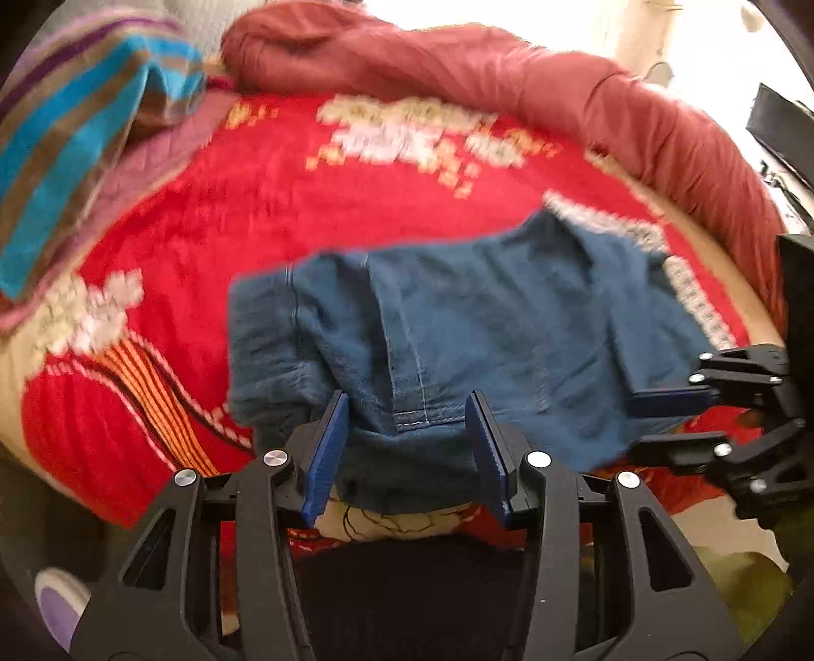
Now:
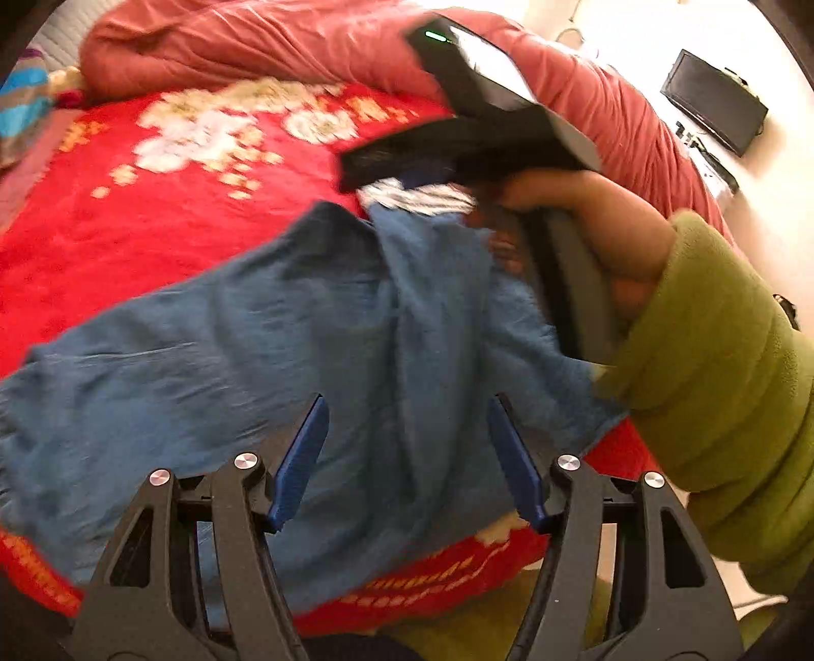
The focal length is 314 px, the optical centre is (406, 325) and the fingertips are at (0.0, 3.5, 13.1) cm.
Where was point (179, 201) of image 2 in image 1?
[401, 186]
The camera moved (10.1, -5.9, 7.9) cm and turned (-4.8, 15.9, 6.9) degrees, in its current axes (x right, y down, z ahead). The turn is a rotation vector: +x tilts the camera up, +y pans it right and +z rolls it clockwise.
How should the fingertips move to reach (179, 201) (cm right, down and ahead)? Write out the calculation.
Match in image 1: (401, 186)
Lens distortion: too large to triangulate
Depth ≈ 21.4 cm
Right of the camera ≈ -20.6 cm
Down from the camera ≈ -11.3 cm
From the fingertips = (right, down, depth) − fingertips = (-20.6, -11.3, 21.4) − (0.0, 3.5, 13.1) = (-20.6, -14.8, 8.3) cm
Would closing now pinch that exact spot? no
